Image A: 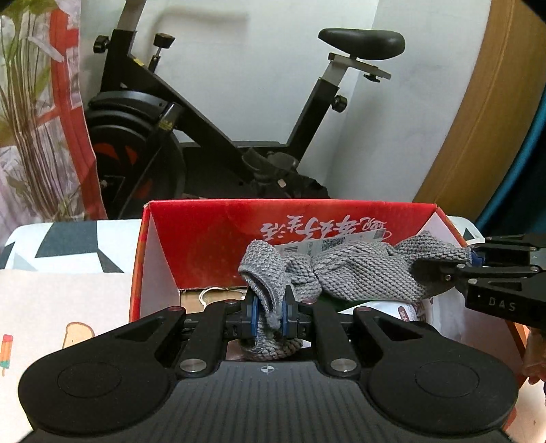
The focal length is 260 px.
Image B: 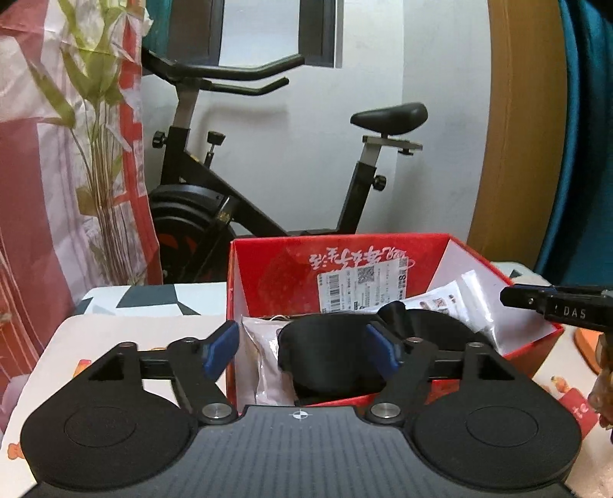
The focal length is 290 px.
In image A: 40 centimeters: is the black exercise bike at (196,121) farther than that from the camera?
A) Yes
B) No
A)
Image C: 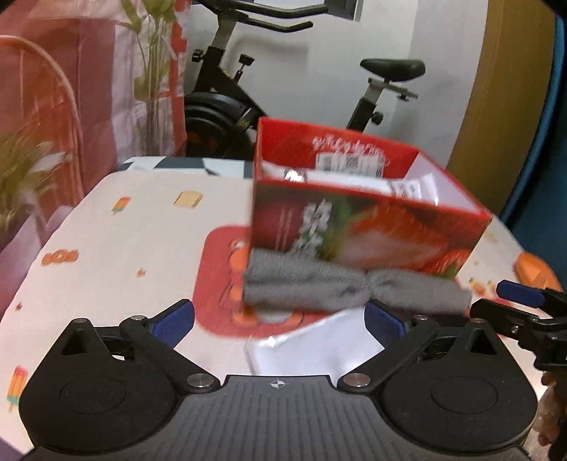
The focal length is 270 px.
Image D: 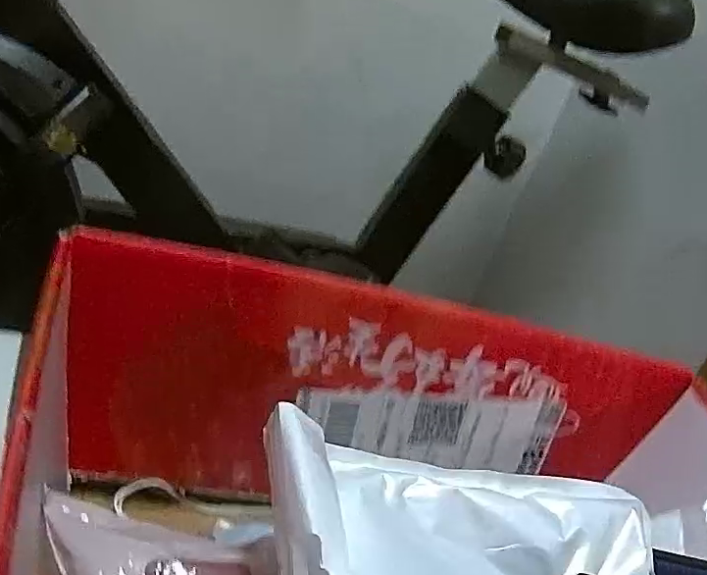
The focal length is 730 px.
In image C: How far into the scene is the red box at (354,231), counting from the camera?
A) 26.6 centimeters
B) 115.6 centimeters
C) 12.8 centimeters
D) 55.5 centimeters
A)
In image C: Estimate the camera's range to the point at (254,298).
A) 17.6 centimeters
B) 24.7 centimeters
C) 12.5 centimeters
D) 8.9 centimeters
B)
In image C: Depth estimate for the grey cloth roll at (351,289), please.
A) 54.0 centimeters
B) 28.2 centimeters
B)
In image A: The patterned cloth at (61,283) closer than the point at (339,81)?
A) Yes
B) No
A)
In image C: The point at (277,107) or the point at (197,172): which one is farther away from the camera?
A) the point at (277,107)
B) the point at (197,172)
A)
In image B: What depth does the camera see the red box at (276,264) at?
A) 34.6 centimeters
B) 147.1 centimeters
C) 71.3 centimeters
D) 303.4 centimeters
A)
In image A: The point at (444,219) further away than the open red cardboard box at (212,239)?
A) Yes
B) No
A)
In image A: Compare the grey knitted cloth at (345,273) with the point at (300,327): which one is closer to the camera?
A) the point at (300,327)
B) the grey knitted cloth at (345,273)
A)
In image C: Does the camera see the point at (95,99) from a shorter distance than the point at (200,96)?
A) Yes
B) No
A)
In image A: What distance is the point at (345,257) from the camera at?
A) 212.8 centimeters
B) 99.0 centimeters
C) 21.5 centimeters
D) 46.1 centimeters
C)
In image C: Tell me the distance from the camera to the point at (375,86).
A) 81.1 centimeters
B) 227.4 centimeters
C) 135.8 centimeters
A)
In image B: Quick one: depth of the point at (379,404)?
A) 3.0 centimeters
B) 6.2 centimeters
B)
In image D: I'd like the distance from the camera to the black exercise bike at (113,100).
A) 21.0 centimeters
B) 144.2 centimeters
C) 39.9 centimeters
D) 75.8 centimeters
D)
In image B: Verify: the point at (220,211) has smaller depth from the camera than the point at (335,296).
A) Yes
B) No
B)
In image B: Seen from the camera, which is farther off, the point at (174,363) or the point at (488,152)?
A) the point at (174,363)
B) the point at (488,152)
B)
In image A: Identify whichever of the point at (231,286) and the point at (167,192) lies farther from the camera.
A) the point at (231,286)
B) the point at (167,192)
B)
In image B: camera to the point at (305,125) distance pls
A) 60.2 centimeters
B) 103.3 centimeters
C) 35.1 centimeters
B)
